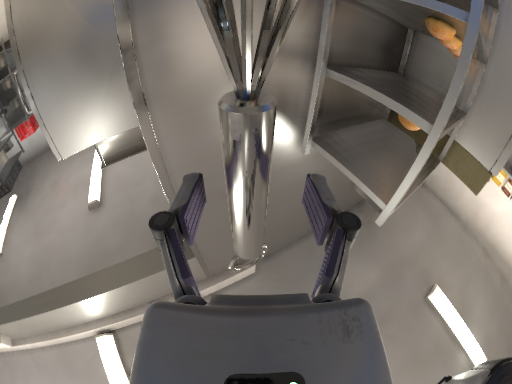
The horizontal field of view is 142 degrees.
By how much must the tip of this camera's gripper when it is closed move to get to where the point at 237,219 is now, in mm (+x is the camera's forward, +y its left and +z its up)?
(3, 12, -17)

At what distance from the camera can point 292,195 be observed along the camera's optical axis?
109.8cm

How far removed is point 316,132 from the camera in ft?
2.769

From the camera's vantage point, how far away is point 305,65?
1.901ft

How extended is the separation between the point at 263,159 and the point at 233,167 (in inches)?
0.63

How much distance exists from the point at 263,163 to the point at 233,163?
0.050 feet

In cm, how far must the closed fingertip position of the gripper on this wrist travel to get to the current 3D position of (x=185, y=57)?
45.0

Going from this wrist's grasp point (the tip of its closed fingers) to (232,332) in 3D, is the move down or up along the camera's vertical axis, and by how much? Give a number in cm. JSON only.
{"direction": "down", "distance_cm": 3.4}

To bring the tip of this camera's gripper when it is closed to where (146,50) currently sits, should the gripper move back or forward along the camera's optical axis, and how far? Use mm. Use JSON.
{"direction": "forward", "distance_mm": 204}

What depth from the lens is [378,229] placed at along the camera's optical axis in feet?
5.574

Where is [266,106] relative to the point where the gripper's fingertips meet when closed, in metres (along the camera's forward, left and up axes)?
(-0.053, -0.005, 0.039)

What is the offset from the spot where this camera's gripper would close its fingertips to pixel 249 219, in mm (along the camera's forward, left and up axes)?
(0, 4, -16)

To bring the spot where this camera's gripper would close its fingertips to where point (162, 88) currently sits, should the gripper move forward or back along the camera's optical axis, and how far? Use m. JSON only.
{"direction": "forward", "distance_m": 0.289}

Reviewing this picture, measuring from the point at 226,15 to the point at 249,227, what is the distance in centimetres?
12.6

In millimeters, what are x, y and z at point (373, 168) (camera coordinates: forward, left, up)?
(690, -444, 89)

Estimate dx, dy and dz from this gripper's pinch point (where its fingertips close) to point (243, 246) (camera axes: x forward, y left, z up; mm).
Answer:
(30, 10, -43)

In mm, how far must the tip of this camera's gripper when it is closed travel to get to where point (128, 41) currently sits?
455

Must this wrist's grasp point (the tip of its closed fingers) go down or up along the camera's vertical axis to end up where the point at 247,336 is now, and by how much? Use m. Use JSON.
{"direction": "down", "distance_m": 0.035}

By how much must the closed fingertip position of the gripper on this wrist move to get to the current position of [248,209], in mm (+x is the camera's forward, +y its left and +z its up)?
(-8, 4, -9)

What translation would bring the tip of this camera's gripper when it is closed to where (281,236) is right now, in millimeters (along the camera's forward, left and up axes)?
(1273, -178, -308)
